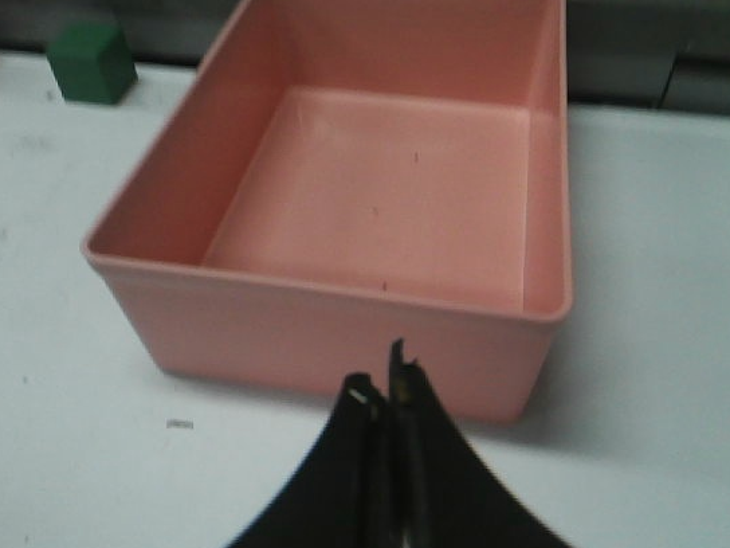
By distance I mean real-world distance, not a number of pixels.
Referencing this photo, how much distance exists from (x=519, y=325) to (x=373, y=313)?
0.067 metres

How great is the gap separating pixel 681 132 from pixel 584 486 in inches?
13.43

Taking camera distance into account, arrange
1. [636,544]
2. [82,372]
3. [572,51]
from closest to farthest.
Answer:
[636,544] < [82,372] < [572,51]

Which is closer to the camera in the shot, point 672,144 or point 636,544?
point 636,544

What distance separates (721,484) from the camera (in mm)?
346

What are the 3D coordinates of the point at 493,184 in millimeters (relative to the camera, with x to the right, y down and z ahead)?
(99, -69, 508)

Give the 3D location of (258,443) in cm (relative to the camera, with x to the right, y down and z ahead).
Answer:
(-5.8, 9.3, 36.9)

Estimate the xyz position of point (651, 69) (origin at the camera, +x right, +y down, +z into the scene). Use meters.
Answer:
(0.240, -0.171, 0.545)

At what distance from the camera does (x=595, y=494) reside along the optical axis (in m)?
0.344

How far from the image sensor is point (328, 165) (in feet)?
1.724

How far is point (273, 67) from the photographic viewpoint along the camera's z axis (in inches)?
21.83

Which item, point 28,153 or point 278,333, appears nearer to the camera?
point 278,333

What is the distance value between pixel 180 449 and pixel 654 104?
47.7 centimetres

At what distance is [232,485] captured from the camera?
1.160ft

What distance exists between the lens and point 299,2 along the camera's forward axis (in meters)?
0.535

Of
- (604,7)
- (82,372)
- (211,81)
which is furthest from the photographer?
(604,7)

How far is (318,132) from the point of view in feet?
1.819

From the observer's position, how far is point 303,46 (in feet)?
1.848

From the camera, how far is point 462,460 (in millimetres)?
85

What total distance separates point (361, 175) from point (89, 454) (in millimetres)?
273

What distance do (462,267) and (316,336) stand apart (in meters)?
0.149

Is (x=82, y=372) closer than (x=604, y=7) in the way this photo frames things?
Yes

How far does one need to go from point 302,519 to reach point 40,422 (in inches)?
14.17
